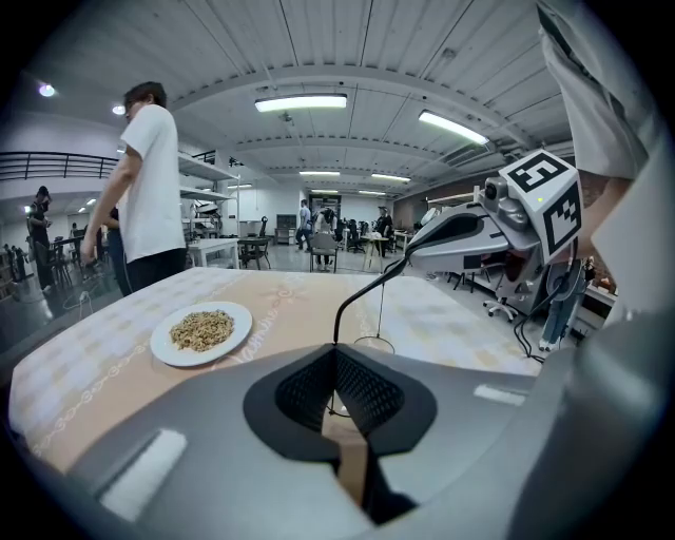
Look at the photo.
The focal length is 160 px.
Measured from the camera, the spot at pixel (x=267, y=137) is 287.5 cm away.
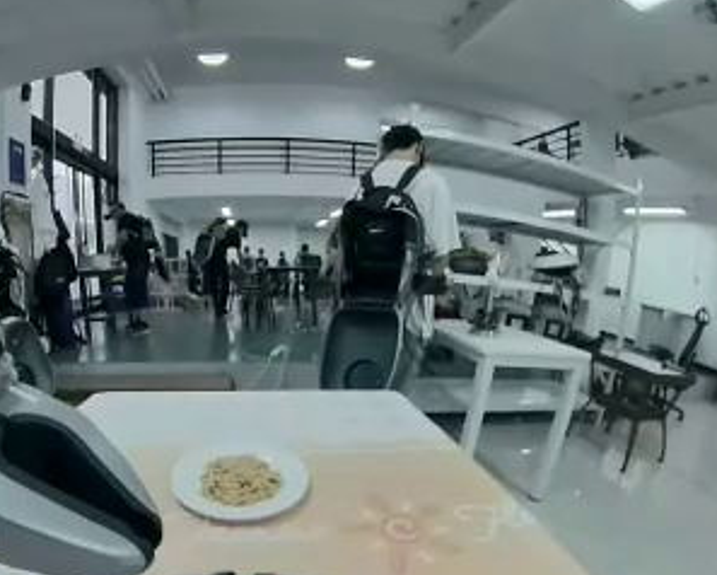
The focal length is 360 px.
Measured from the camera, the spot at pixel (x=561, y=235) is 282.1 cm away.
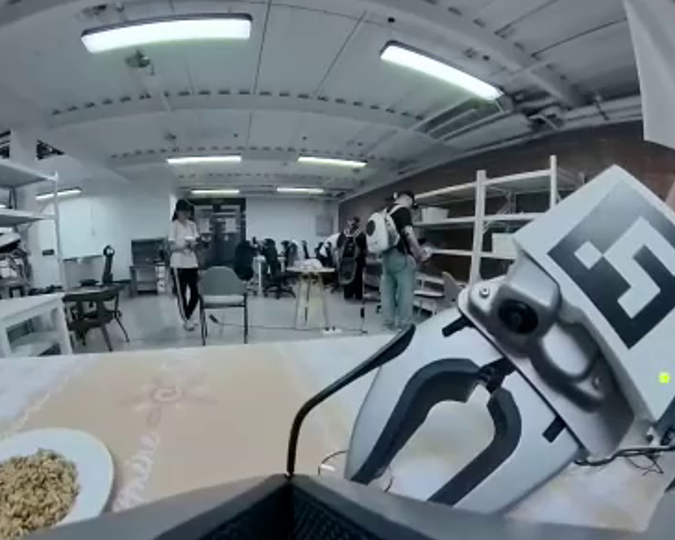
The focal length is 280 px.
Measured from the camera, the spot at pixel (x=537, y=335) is 11.1 cm away.
